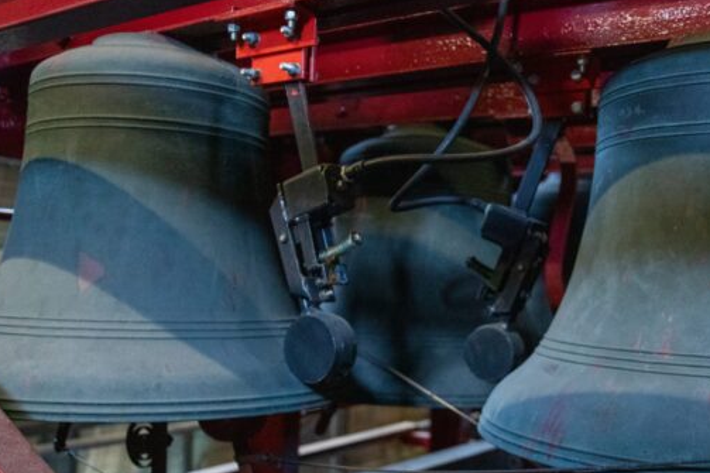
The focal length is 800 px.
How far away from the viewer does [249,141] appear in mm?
1583

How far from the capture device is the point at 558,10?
154 centimetres

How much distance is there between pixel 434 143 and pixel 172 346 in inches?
34.6

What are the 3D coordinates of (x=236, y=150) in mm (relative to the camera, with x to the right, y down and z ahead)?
(-222, -162, 1564)

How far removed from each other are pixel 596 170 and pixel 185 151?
29.4 inches

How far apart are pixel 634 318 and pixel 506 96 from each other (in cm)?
78

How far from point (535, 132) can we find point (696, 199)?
0.32 m

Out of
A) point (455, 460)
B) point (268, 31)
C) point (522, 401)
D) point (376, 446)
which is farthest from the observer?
point (376, 446)

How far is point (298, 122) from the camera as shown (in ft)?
4.43

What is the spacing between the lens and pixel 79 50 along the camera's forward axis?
1554mm

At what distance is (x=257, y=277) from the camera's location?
1516mm

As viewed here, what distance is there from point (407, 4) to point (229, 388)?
0.72m

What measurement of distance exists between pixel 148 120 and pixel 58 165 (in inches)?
7.7

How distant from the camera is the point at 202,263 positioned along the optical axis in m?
1.46

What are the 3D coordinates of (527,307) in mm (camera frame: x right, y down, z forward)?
(426, 174, 1937)

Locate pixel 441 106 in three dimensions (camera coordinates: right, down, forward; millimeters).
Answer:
(219, -326, 2021)

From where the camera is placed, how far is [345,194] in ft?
4.38

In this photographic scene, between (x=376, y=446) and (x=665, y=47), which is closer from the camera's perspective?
(x=665, y=47)

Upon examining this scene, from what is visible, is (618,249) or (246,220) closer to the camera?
(618,249)

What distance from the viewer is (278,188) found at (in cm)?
139

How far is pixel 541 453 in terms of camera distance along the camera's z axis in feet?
3.53

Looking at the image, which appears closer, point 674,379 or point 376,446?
point 674,379

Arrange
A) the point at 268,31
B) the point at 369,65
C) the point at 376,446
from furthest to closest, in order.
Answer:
the point at 376,446, the point at 369,65, the point at 268,31
